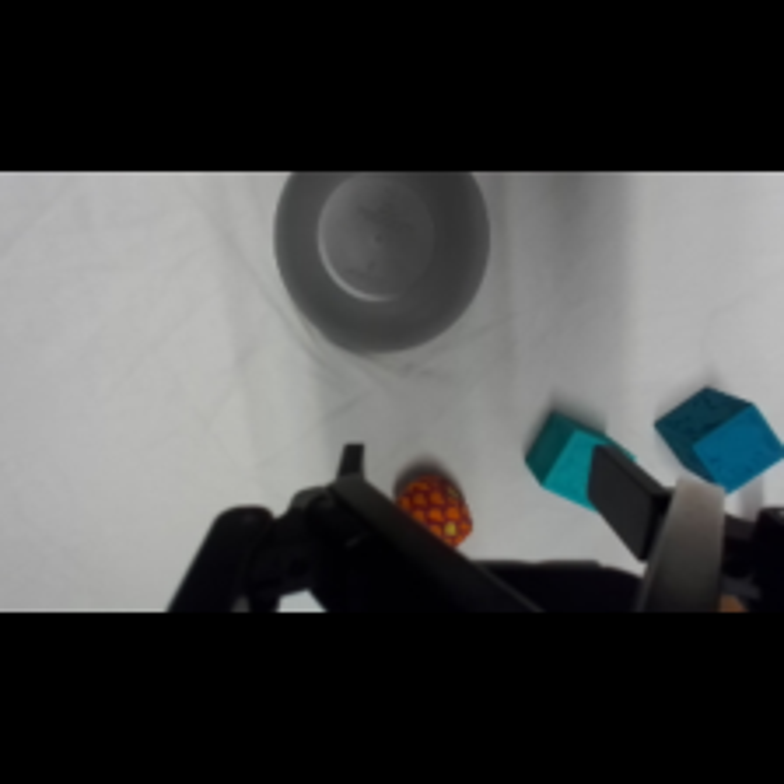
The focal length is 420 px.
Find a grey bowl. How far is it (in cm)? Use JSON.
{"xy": [376, 260], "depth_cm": 28.6}
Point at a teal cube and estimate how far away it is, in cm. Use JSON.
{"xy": [561, 456], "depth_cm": 33.2}
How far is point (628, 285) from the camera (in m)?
0.35
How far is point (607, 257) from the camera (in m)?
0.34
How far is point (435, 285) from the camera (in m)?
0.31
